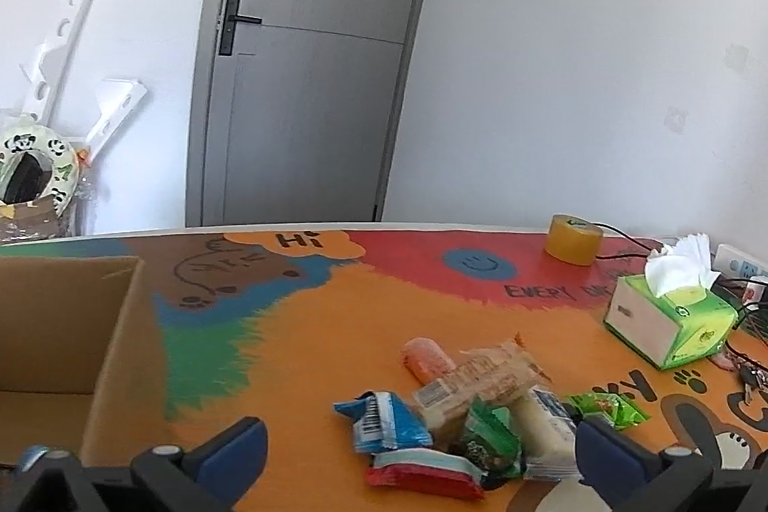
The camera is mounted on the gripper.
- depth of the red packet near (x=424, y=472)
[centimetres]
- 27.3 cm.
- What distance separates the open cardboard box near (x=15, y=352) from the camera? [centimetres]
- 23.5 cm.
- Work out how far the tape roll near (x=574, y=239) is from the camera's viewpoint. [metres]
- 0.673 m.
